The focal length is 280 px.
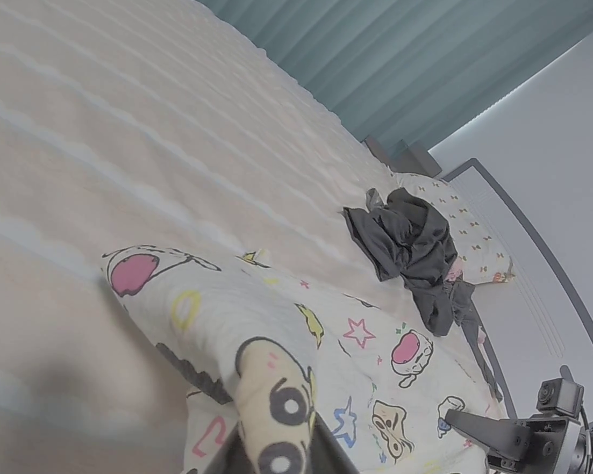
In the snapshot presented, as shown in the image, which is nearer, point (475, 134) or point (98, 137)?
point (98, 137)

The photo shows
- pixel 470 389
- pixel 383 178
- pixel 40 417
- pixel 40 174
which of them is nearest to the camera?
pixel 40 417

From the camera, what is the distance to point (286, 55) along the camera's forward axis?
4.115 ft

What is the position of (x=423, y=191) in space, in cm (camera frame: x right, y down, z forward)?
(61.0, -22.7, 128.2)

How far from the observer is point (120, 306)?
0.13 metres

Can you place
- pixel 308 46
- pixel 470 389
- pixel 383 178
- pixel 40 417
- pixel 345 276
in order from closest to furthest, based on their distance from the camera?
pixel 40 417
pixel 470 389
pixel 345 276
pixel 383 178
pixel 308 46

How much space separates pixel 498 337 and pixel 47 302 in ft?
4.52

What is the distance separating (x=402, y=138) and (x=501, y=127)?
0.63m

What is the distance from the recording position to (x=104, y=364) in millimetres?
106

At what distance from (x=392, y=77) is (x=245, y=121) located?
4.451ft

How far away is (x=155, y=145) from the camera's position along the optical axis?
23.0cm

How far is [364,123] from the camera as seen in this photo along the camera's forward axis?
64.33 inches

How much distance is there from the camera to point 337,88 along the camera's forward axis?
1424 millimetres

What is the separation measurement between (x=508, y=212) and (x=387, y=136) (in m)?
0.87

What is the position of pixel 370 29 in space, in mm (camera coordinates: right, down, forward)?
(371, -1026, 1196)

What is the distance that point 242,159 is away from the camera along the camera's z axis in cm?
33.6

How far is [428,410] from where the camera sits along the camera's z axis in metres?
0.17

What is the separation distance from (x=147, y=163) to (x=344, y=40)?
1414 millimetres

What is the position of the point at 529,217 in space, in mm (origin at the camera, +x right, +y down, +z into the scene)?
(1115, -118, 1119)

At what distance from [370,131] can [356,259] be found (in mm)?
1502

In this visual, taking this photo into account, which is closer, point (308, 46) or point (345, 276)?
point (345, 276)

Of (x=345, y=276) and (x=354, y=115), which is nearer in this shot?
(x=345, y=276)

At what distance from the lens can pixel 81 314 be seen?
0.11 metres
